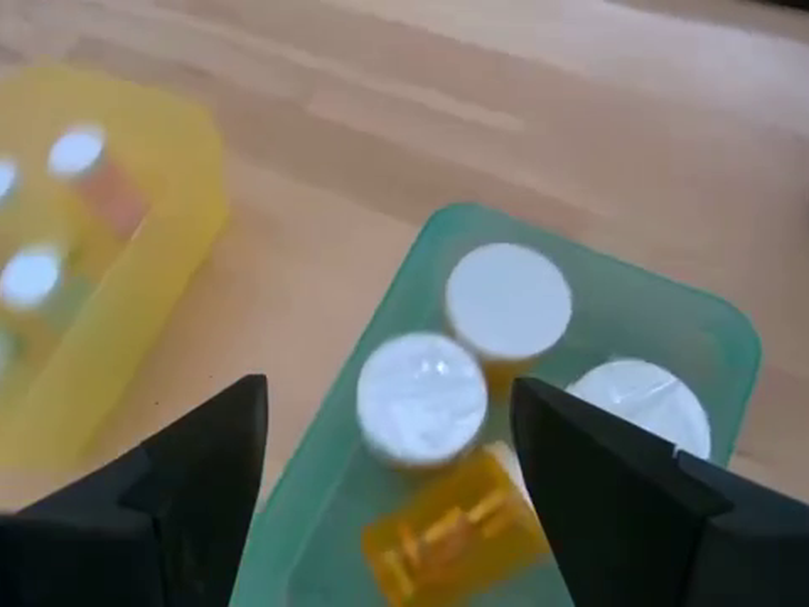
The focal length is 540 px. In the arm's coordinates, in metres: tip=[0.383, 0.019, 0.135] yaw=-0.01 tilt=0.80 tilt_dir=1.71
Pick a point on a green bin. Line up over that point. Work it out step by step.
Green bin: pixel (651, 321)
Spot straight below the gripper: (414, 459)
Offset right in the picture: about 0.115 m
Offset up in the picture: about 0.074 m
Picture right, in the arm's axes = (cos(yaw), sin(yaw)) = (cos(-0.01), sin(-0.01)) = (1.000, -0.010)
Picture up, in the arm's axes = (-sin(yaw), cos(yaw)) = (0.010, 1.000)
Move = offset right * picture right + offset up * picture up = 0.115 * (1.000, -0.010) + 0.074 * (0.010, 1.000) = (0.116, 0.073) m
Target = tip + move = (0.383, 0.019) + (0.116, 0.073) = (0.499, 0.092) m
Distance to move = sqrt(0.116^2 + 0.073^2) = 0.137 m
Already lined up (within 0.02 m)? 0.137 >= 0.02, so no
